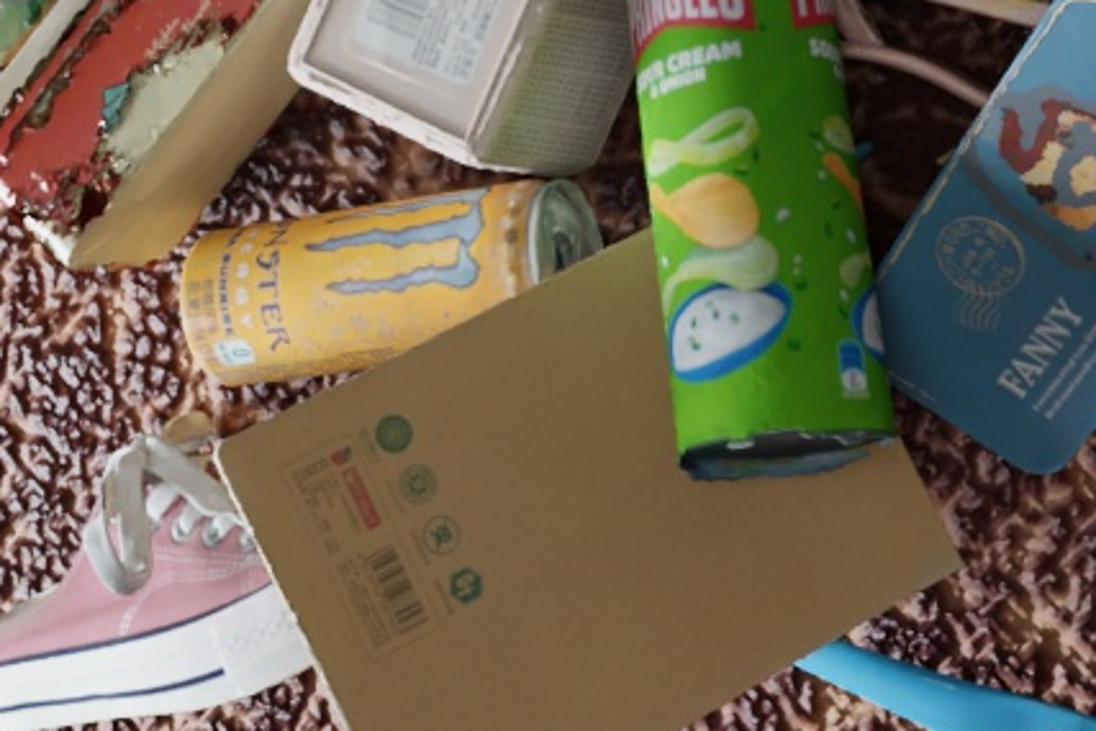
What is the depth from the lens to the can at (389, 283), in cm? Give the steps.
Opposite edges: (179, 318), (602, 246)
True size across the line of sight ~ 15.2 cm
Size in the image = sqrt((602 - 179)**2 + (318 - 246)**2) = 429 px
Focal length ~ 2360 px
Depth = focal length * true size / size in the image = 2360 * 15.2 / 429 = 83.6 cm
